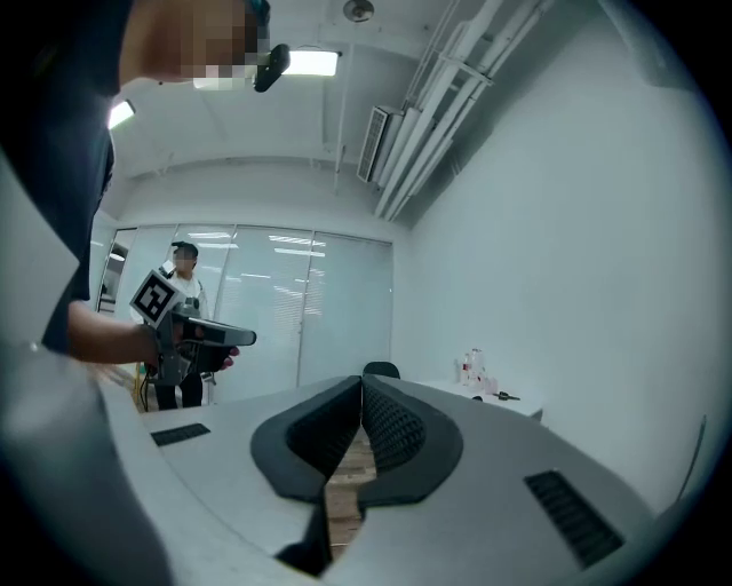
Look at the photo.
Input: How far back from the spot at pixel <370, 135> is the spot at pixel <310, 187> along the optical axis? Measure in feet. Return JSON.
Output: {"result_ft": 3.2}
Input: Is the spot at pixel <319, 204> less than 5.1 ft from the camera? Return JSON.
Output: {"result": false}
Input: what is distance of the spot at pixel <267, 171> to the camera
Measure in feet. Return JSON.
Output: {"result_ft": 7.5}
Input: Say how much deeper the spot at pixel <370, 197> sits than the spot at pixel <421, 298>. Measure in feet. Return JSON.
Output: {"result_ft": 1.6}
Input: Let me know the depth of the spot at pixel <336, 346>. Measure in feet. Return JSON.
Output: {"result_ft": 6.5}
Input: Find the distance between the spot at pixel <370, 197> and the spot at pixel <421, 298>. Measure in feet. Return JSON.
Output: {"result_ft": 5.7}
